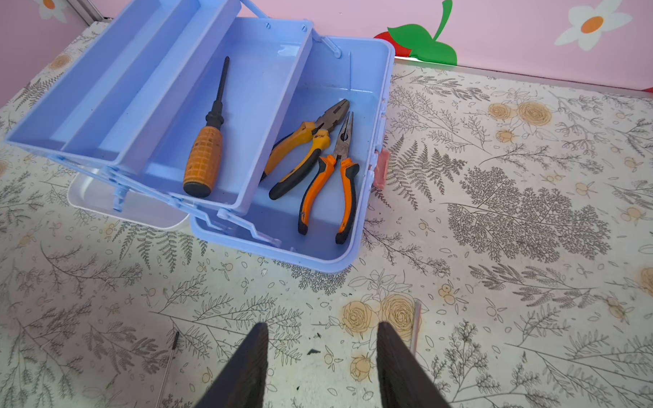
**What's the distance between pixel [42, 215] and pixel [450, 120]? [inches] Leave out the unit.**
22.2

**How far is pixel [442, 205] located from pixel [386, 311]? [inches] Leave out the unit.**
5.0

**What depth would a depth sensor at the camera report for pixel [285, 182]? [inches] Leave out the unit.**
11.3

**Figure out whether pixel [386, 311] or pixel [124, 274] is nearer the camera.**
pixel [386, 311]

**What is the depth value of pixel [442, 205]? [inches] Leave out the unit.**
11.0

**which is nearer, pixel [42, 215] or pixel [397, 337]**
pixel [397, 337]

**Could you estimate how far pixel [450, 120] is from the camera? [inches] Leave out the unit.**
12.9

